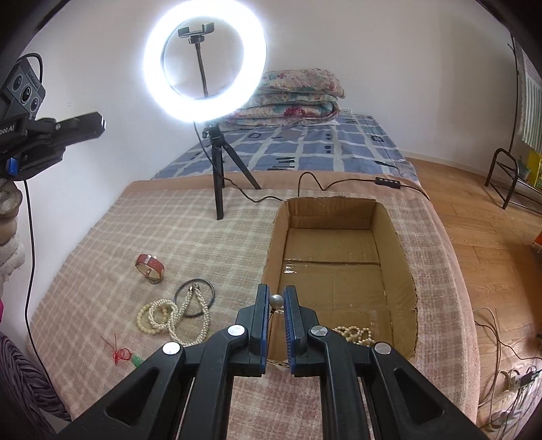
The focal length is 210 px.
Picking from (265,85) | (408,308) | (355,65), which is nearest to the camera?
(408,308)

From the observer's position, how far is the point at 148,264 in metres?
0.303

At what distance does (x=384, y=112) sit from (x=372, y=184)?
1.208 metres

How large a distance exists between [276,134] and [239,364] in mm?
1004

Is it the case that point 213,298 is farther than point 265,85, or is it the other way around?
point 265,85

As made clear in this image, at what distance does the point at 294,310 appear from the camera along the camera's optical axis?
94mm

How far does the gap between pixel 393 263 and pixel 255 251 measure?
224 millimetres

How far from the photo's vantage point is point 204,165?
2.408ft

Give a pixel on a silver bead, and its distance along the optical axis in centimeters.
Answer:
(276, 300), 12.2 centimeters

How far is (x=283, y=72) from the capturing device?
2.760 ft

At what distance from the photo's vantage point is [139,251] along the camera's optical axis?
39.7 cm

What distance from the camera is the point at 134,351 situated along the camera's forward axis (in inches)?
9.12

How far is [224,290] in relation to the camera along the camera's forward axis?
0.307m

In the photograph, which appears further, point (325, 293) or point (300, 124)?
point (300, 124)

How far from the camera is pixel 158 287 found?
322 mm

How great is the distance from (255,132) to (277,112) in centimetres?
17.0

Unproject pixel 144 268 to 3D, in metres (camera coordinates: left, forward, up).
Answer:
(0.239, 0.333, -0.061)

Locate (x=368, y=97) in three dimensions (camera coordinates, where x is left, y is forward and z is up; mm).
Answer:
(-693, 1147, 995)
